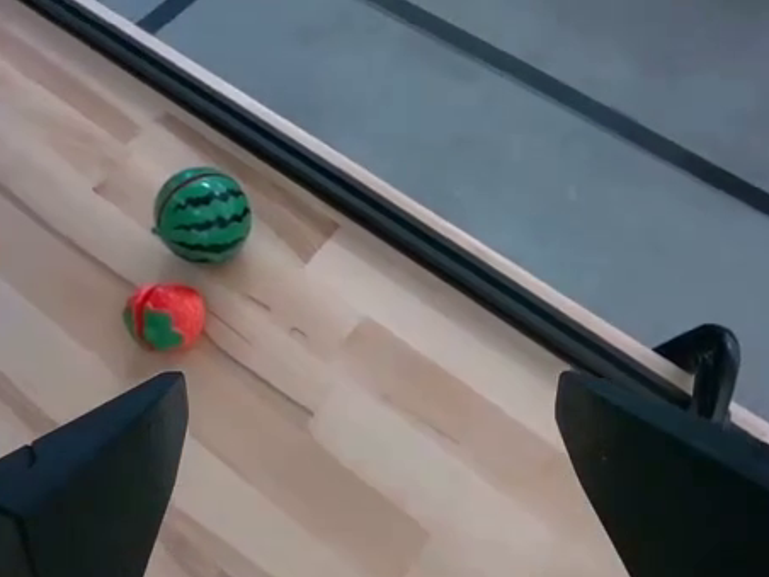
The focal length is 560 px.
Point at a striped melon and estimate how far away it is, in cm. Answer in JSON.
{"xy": [199, 208], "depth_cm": 34.2}
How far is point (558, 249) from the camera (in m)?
1.40
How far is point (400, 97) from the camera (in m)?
1.58
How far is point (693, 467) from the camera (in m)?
0.08
